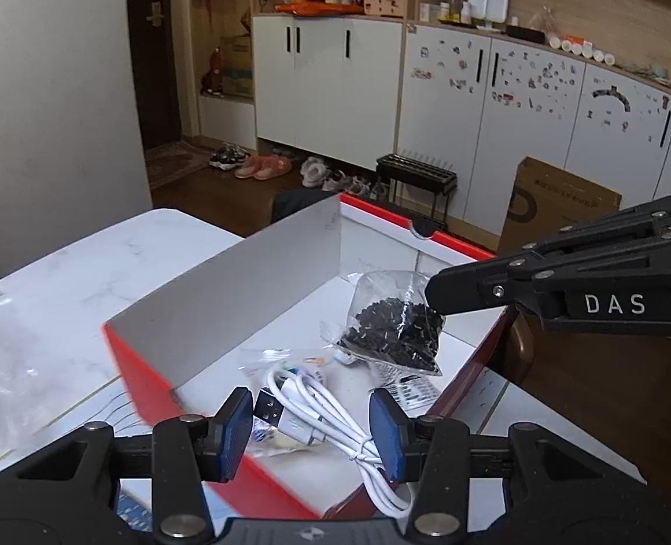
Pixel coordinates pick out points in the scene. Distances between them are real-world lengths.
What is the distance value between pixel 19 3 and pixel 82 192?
0.62m

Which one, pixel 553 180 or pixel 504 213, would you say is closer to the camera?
pixel 553 180

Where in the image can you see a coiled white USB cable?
[316, 415]

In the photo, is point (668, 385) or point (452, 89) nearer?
point (668, 385)

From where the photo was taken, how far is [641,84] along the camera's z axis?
1.23m

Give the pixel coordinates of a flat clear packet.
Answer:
(284, 360)

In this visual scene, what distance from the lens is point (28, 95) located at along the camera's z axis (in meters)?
0.87

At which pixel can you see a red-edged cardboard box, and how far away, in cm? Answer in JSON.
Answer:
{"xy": [223, 279], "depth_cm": 36.6}

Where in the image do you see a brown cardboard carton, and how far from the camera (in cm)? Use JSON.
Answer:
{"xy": [559, 204], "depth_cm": 153.6}

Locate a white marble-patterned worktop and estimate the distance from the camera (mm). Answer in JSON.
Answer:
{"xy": [96, 268], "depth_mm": 512}

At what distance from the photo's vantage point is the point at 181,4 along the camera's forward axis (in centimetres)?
244.5

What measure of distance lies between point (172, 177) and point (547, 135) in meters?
2.14

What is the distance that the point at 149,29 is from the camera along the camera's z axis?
2.45m

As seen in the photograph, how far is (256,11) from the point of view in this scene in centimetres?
220.1

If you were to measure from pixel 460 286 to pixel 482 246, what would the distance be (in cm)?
194.9

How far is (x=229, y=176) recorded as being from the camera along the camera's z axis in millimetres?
2619

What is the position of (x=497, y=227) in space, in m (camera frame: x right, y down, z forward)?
(0.754, -0.213, 1.913)

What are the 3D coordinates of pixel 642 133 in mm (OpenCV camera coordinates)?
(1200, -552, 1315)

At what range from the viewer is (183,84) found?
280.5 centimetres

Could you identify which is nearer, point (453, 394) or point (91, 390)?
point (453, 394)

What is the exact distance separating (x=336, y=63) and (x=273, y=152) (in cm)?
83.8

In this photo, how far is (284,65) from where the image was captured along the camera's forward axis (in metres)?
2.24
